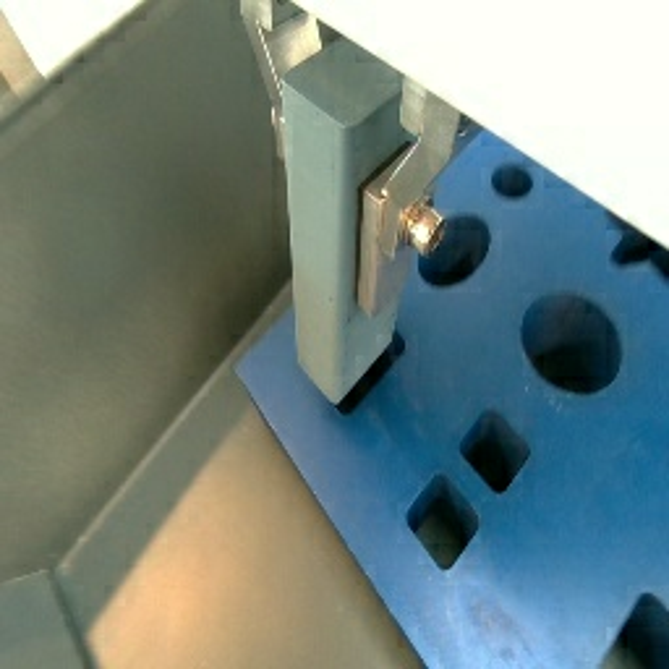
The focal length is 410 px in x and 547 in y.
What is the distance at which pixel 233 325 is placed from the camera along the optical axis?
27.3 centimetres

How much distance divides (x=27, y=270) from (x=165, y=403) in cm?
9.4

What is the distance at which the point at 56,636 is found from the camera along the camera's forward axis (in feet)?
0.69

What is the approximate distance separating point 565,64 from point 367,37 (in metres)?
0.04

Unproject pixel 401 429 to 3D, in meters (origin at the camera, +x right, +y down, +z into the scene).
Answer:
(0.033, 0.032, 0.183)

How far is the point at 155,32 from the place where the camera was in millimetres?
203

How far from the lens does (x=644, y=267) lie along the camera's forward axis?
0.20 meters

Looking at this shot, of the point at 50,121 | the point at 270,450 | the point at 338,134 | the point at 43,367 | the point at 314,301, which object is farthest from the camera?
the point at 270,450

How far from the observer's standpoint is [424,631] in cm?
15.0

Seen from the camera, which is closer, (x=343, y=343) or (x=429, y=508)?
(x=343, y=343)

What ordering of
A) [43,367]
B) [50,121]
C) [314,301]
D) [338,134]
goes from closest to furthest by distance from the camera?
1. [338,134]
2. [314,301]
3. [50,121]
4. [43,367]

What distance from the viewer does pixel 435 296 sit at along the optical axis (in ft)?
0.69

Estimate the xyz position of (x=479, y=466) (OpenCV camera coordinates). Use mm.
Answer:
(75, 49, 201)

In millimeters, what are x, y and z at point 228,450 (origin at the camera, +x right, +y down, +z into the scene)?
(-60, 53, 247)

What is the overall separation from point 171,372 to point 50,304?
2.81 inches

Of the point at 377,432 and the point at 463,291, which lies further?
the point at 463,291

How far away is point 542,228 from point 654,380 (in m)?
0.08

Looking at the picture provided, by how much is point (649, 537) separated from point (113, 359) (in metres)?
0.26

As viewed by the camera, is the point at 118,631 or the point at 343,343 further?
the point at 118,631

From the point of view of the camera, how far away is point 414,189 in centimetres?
10.7

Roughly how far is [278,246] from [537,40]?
0.769 ft

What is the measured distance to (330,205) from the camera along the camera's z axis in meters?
0.11

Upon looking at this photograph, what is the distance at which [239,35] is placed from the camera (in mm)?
229
